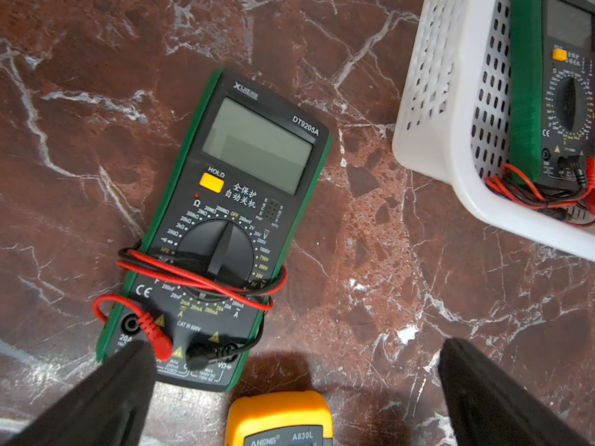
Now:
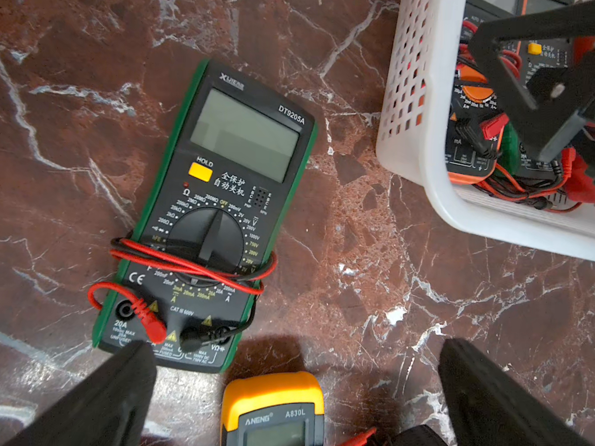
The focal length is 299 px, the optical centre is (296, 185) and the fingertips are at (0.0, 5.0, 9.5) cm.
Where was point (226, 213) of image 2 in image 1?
[236, 225]
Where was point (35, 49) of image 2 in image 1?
[49, 55]
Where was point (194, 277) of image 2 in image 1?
[202, 291]
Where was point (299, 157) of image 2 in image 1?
[313, 169]
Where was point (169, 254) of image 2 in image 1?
[177, 267]
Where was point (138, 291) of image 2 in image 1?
[145, 304]
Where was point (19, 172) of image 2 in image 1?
[28, 178]
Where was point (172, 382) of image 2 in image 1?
[176, 398]
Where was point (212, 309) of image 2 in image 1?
[220, 325]
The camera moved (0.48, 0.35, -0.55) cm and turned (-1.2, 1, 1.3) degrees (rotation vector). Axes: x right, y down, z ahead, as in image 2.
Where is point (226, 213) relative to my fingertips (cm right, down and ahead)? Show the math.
In image 1: (236, 225)
Lens distortion: small
With the camera's turn undone = (236, 225) rotated by (1.2, -1, -1.3) degrees = (232, 220)
Disparity in y = 220 − 213 = 7 px, too small to triangulate
Depth ≈ 18.2 cm
Right of the camera = (x − centre x) × depth ÷ focal length = (226 − 296) × 18.2 ÷ 299 = -4.3 cm
Down from the camera = (y − centre y) × depth ÷ focal length = (213 − 185) × 18.2 ÷ 299 = 1.7 cm
Offset = (right, down, depth) − fingertips = (-4.3, 1.7, 18.2) − (0.0, 5.0, 9.5) = (-4.3, -3.3, 8.7) cm
Would closing now pinch that exact spot? no
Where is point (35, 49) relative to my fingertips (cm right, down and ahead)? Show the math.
In image 1: (49, 55)
Lens distortion: small
With the camera's turn undone = (49, 55) rotated by (1.2, -1, -1.3) degrees = (35, 51)
Disparity in y = 51 − 49 = 2 px, too small to triangulate
Depth ≈ 17.4 cm
Right of the camera ≈ -15.2 cm
Down from the camera ≈ -7.5 cm
Offset = (right, down, depth) − fingertips = (-15.2, -7.5, 17.4) − (0.0, 5.0, 9.5) = (-15.2, -12.5, 7.9) cm
Would closing now pinch that exact spot? no
